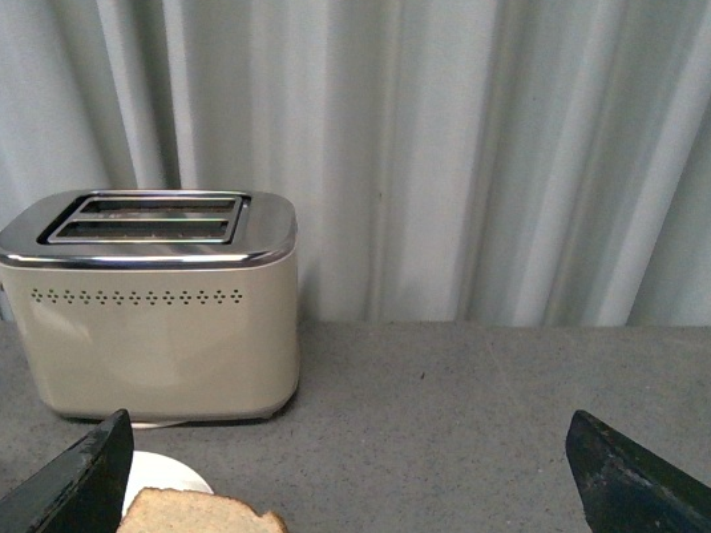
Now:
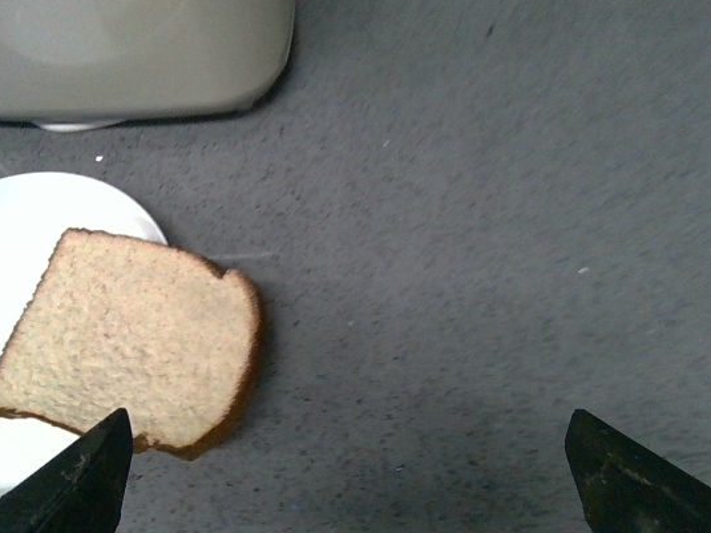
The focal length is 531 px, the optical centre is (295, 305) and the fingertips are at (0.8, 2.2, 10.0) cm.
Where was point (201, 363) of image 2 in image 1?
out of view
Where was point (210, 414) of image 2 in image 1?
out of view
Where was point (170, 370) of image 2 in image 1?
out of view
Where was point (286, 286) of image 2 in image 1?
out of view
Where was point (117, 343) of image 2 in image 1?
out of view
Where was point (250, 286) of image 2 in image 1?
[281, 521]
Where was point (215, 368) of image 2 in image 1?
out of view
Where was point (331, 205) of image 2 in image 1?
[329, 479]
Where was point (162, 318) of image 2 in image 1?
out of view
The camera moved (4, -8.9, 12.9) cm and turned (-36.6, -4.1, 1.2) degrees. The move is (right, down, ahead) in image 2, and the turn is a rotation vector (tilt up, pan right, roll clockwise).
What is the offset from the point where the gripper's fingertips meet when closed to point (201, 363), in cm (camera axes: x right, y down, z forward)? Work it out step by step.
Match in image 1: out of view, so can't triangulate
Depth ~ 24.6 cm
Right of the camera = (x - centre x) * depth / focal length = (201 - 295) * 24.6 / 531 = -4.4 cm
Down from the camera = (y - centre y) * depth / focal length = (363 - 305) * 24.6 / 531 = 2.7 cm
From the fingertips = (right, down, depth) - fingertips = (-4.4, 2.7, 24.6) - (0.8, 2.2, 10.0) = (-5.2, 0.5, 14.6) cm
If I closed now, would that point be between the fingertips? no
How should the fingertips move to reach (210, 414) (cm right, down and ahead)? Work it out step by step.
Match in image 1: out of view, so can't triangulate
Depth ~ 23.4 cm
Right of the camera = (x - centre x) * depth / focal length = (210 - 295) * 23.4 / 531 = -3.7 cm
Down from the camera = (y - centre y) * depth / focal length = (414 - 305) * 23.4 / 531 = 4.8 cm
From the fingertips = (right, down, depth) - fingertips = (-3.7, 4.8, 23.4) - (0.8, 2.2, 10.0) = (-4.5, 2.6, 13.4) cm
If I closed now, would that point be between the fingertips? no
